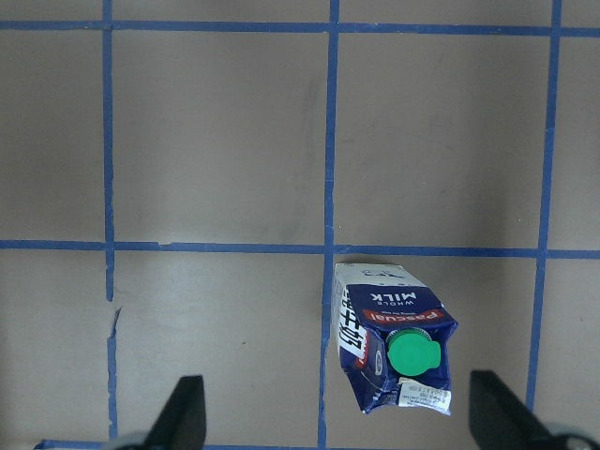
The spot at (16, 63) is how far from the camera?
46.7 centimeters

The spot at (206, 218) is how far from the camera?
48.2 centimeters

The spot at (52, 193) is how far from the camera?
48.0 centimeters

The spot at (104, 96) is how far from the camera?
47.0 centimeters

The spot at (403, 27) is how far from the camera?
46.0 centimeters

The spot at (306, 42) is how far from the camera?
46.2 centimeters

